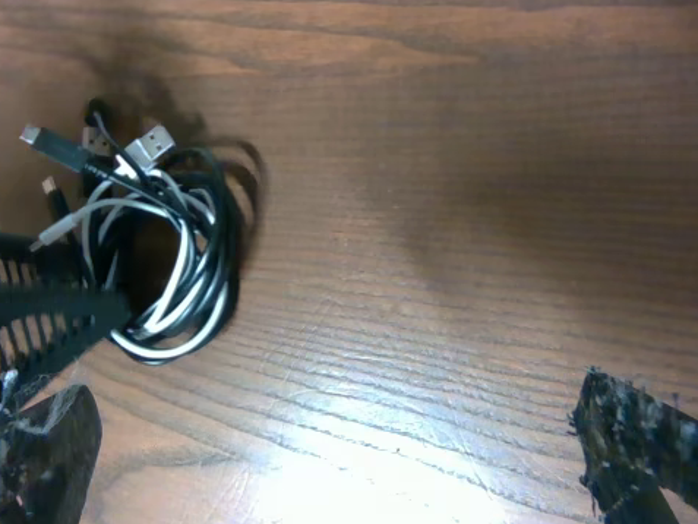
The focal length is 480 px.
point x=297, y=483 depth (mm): 202
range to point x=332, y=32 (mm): 211
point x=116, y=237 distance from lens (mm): 226
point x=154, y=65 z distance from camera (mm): 242
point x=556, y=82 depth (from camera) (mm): 181
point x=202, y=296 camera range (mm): 205
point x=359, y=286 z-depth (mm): 199
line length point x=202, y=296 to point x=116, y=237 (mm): 60
